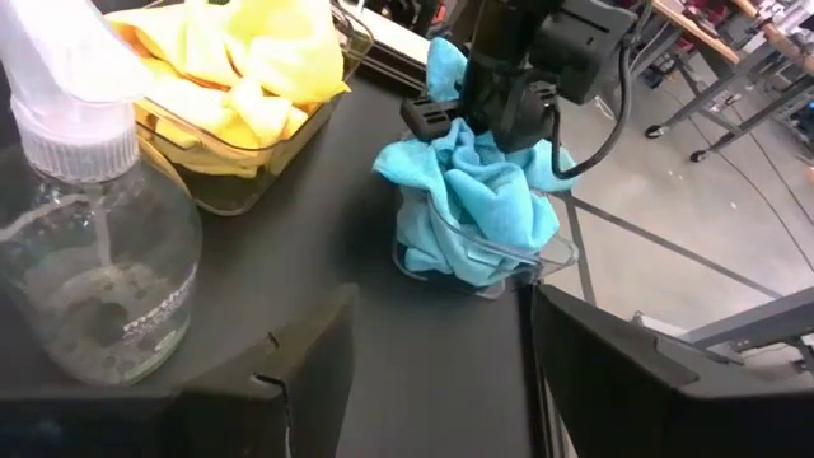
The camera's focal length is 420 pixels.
Is it a move to the right to line the TCP up with the yellow cloth at (233,50)? Write 1 for yes and 0 for no. 0
How far am I from the bottle at (99,223), measured at the fingertips? Roughly is fine. Spell it out. fourteen centimetres
what's the side-to-side gap from the fingers to the blue towel at (453,171)
Roughly is fine. Spell it out. right three centimetres
